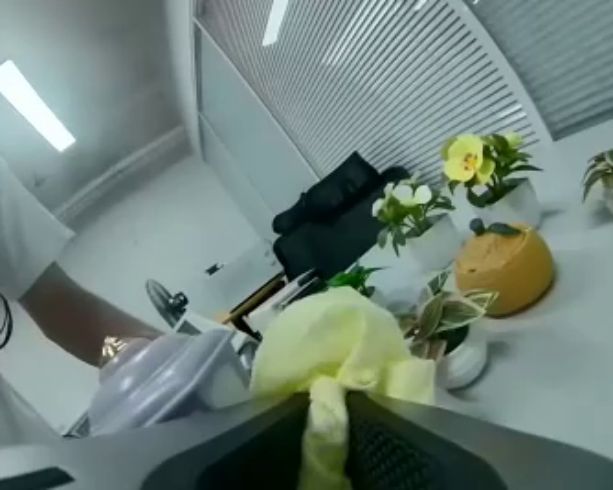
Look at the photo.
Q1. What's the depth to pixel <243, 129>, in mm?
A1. I'd estimate 1970 mm.

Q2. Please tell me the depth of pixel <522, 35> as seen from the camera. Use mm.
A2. Roughly 436 mm from the viewpoint.

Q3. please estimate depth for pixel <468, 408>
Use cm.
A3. Depth: 17.1 cm.

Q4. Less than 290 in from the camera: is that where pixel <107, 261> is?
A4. yes

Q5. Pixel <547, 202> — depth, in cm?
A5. About 32.4 cm from the camera.

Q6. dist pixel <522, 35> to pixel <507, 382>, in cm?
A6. Looks like 72.3 cm.

